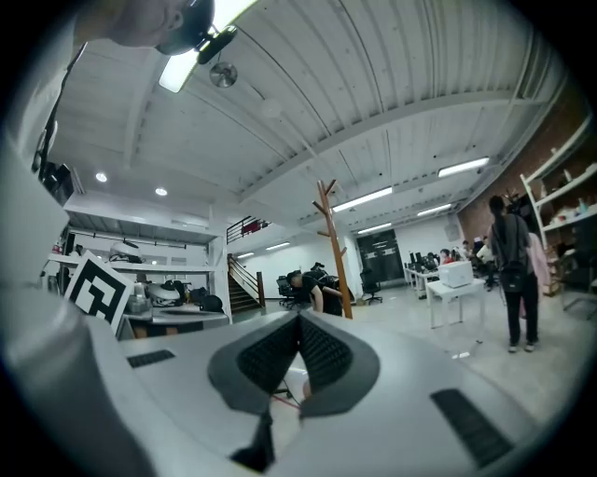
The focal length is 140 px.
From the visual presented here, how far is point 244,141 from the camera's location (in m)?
1.485

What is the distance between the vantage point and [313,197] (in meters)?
3.128

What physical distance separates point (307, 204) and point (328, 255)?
7.311ft

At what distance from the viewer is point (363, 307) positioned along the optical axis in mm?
3701

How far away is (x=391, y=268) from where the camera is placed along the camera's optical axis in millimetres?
5179

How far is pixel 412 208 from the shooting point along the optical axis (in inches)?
159.17

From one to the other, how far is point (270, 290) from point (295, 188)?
14.952ft

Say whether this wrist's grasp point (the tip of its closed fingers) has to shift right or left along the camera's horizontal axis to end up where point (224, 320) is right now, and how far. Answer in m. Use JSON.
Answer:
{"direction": "left", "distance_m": 0.102}

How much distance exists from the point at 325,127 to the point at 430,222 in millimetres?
5562

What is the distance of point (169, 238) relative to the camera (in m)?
1.395

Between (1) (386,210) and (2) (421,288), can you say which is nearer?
(2) (421,288)

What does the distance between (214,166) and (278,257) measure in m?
4.436

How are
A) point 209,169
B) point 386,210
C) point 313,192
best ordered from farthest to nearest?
point 386,210 > point 313,192 > point 209,169

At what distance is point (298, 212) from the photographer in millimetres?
3763

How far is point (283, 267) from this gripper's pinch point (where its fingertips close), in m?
5.680

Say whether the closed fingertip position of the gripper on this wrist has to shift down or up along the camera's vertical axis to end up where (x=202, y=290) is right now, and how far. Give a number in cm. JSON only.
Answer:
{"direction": "down", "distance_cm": 57.1}

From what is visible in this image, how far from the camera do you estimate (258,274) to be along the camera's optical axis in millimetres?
4835

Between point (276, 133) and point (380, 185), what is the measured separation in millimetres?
2538

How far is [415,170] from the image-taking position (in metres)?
2.282

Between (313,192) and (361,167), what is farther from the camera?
(313,192)

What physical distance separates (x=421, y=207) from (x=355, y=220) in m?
2.388

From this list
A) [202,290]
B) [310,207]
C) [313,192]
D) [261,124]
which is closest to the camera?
[261,124]

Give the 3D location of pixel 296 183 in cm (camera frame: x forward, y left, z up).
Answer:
(250.5, 7.0, 108.0)

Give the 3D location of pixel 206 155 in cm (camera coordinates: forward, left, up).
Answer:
(153.0, 127.1, 117.1)

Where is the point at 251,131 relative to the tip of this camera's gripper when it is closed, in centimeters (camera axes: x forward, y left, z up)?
(126.3, 56.8, 134.8)

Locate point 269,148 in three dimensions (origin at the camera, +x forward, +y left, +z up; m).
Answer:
(1.674, 0.416, 1.248)

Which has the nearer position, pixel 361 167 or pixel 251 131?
pixel 251 131
